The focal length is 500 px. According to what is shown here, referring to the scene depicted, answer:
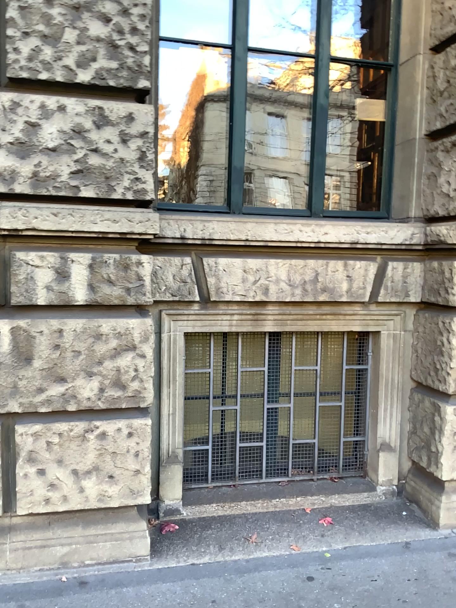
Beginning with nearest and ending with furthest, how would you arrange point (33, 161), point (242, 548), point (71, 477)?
point (33, 161), point (71, 477), point (242, 548)

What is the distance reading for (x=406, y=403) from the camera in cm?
322

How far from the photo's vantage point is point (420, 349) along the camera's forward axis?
3.18 meters

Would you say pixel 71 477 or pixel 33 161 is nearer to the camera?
pixel 33 161

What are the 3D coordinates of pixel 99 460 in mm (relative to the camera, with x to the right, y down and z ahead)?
(-626, 804, 2480)

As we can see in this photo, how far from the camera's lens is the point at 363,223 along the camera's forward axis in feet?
9.92

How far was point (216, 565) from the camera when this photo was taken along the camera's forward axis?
8.42 feet

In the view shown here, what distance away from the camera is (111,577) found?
2449mm

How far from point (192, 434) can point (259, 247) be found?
48.2 inches

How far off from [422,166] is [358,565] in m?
2.30

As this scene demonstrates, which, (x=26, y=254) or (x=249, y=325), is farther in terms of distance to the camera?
(x=249, y=325)

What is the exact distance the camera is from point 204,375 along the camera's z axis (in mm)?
3090

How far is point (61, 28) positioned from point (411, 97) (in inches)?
82.1

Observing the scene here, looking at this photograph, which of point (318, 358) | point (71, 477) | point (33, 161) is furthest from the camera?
point (318, 358)

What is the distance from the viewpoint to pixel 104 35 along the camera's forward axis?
7.58 ft

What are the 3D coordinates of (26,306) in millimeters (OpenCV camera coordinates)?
(-935, 42, 2346)

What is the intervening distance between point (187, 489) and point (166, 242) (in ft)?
5.04

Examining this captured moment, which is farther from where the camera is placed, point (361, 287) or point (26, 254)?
point (361, 287)

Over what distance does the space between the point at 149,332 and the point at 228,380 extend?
29.2 inches

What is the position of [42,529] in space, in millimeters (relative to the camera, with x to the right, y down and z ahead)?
(-900, 1134, 2461)

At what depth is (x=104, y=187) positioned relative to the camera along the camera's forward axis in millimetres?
2371

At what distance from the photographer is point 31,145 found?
7.52 ft

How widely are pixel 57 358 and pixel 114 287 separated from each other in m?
0.43
